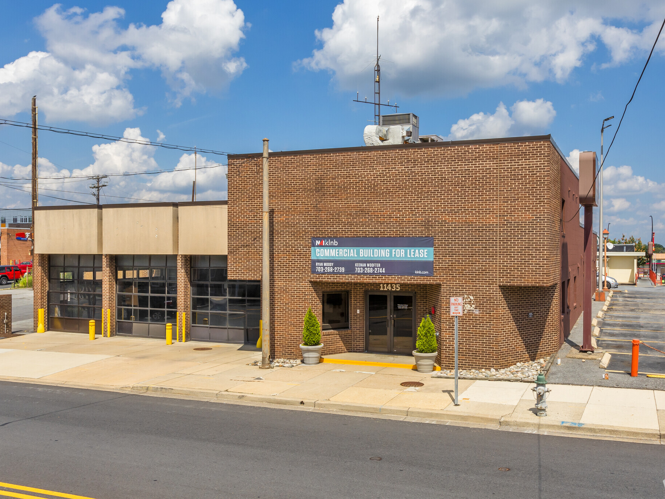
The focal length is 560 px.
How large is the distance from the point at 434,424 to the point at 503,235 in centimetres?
665

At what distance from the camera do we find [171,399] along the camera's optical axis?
47.0ft

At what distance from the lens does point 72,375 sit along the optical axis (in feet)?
56.7

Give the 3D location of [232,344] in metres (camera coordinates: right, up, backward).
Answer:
(-4.18, -3.97, -23.52)

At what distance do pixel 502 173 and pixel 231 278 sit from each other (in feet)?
32.0

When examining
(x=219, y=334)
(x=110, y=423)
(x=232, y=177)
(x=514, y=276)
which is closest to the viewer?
(x=110, y=423)

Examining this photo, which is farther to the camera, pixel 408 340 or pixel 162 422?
pixel 408 340

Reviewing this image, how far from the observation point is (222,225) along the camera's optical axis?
23.1 meters

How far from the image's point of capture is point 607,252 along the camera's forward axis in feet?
232

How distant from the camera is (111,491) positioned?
7884 millimetres

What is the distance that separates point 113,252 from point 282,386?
1386cm

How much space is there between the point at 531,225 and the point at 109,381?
13.0 metres

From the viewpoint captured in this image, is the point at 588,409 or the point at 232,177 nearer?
the point at 588,409

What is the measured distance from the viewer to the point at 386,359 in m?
18.7

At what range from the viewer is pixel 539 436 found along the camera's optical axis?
10884mm

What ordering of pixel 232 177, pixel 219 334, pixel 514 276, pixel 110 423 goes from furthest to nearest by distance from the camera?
pixel 219 334, pixel 232 177, pixel 514 276, pixel 110 423

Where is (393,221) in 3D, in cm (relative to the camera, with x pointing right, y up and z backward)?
(189, 86, -1756)

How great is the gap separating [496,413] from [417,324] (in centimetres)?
719

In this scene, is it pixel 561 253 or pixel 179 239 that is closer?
pixel 561 253

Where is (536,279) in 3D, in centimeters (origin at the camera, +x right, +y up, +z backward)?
(575, -85, -1604)

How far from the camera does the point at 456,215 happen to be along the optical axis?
16808mm

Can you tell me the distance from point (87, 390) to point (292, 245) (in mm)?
7579

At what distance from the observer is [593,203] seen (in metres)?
19.4
